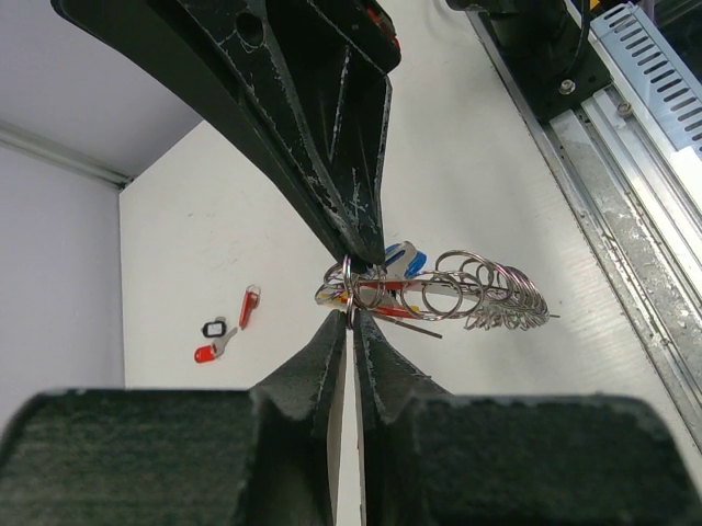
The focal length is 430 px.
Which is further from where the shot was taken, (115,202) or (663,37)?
(115,202)

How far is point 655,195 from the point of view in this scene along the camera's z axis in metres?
0.351

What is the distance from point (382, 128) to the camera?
0.166 m

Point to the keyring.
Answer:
[483, 293]

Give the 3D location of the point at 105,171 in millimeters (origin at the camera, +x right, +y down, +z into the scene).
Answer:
(-503, -196, 872)

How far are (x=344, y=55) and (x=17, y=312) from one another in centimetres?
72.0

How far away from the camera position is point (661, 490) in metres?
0.030

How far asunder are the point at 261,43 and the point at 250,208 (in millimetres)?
514

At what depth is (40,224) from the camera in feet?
2.402

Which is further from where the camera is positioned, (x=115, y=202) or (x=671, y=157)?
(x=115, y=202)

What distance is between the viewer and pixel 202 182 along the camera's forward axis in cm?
70.6

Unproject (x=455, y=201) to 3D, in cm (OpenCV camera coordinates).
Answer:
(10.8, -6.9, 44.7)

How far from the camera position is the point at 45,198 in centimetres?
75.9

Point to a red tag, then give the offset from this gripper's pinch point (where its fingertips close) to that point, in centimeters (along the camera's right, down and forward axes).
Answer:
(384, 299), offset (1.2, -0.6, 1.6)

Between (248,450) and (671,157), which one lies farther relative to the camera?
(671,157)

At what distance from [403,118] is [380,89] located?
358 mm

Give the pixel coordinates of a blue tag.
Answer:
[414,263]

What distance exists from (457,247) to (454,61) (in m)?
0.220

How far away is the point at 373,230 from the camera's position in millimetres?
149

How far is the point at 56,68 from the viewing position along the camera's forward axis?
2.174 feet
